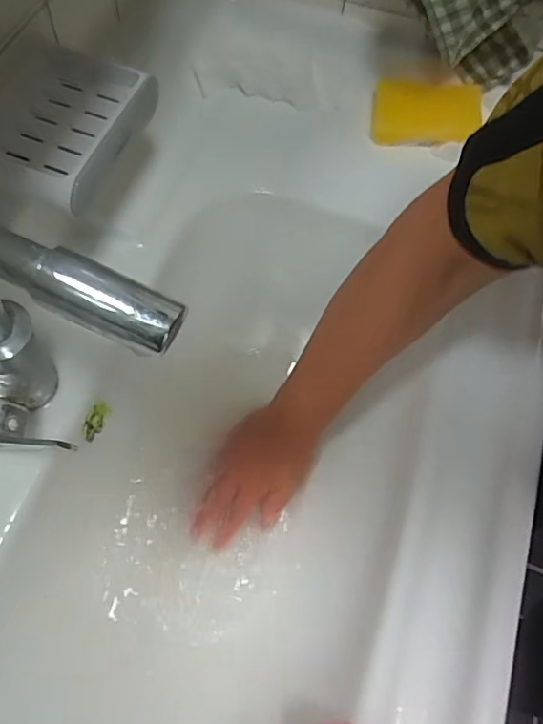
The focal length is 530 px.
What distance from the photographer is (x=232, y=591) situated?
0.510 metres

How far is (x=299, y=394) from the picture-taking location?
1.686 feet

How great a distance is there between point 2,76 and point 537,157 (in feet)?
1.216

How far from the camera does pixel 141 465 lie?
51.6 cm

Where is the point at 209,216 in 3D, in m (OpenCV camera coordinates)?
(-0.068, -0.156, 0.549)

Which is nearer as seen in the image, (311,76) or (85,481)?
(85,481)

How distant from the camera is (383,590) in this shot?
46.9 cm

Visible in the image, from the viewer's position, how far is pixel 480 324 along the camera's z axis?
494 mm

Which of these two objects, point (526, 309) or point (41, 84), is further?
point (526, 309)

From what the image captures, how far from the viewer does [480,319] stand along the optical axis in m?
0.494

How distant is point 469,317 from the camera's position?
49.6 centimetres

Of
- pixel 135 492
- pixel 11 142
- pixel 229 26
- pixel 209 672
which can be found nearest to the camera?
pixel 11 142

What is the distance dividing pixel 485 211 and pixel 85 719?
46.4 centimetres

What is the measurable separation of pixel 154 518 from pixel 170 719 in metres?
0.159

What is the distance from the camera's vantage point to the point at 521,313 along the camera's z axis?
0.479 metres

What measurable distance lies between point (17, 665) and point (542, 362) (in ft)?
1.599

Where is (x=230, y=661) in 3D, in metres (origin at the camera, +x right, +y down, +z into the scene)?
(-0.039, 0.253, 0.471)

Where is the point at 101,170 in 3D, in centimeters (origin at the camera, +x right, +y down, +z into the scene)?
(-12.7, -14.3, 37.3)

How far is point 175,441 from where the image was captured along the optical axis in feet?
1.727

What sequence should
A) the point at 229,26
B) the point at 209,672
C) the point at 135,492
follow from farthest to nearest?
the point at 229,26 > the point at 135,492 > the point at 209,672

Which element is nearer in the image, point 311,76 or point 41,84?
point 41,84

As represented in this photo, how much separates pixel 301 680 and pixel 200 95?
577 millimetres

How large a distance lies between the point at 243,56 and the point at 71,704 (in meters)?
0.649
